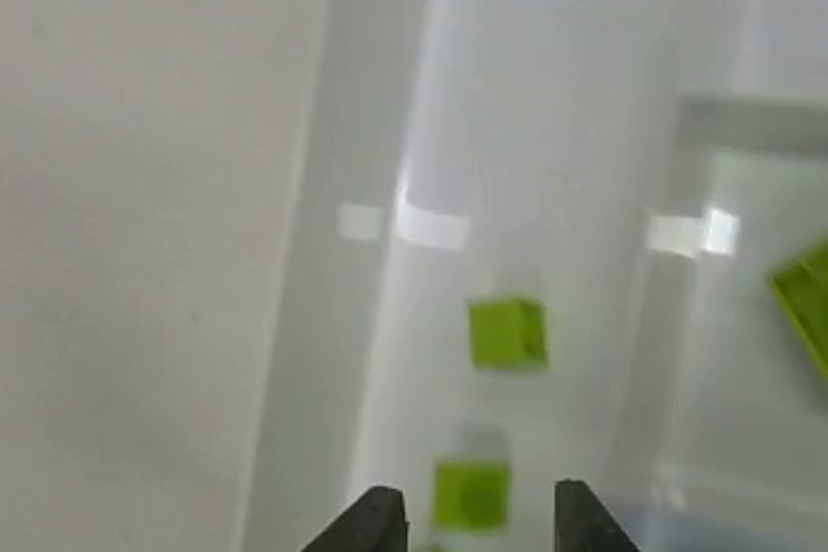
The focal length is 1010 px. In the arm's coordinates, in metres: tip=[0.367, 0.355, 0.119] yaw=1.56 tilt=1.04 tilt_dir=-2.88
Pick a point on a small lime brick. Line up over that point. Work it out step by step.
Small lime brick: pixel (505, 325)
Going straight down, the gripper lands at: (646, 498)
Offset right in the image ≈ -0.027 m
Offset up in the image ≈ 0.040 m
Image right, in the arm's axes = (cos(yaw), sin(yaw)) = (cos(1.56), sin(1.56)) = (0.011, 1.000)
Image up, in the arm's axes = (-sin(yaw), cos(yaw)) = (-1.000, 0.011)
Move = offset right × image right + offset up × image up = -0.027 × (0.011, 1.000) + 0.040 × (-1.000, 0.011) = (-0.040, -0.027) m
New position = tip + move = (0.367, 0.355) + (-0.040, -0.027) = (0.327, 0.328) m
Distance to move = √((-0.040)² + (-0.027)²) = 0.048 m
Already lined up (within 0.02 m)? 0.048 ≥ 0.02, so no
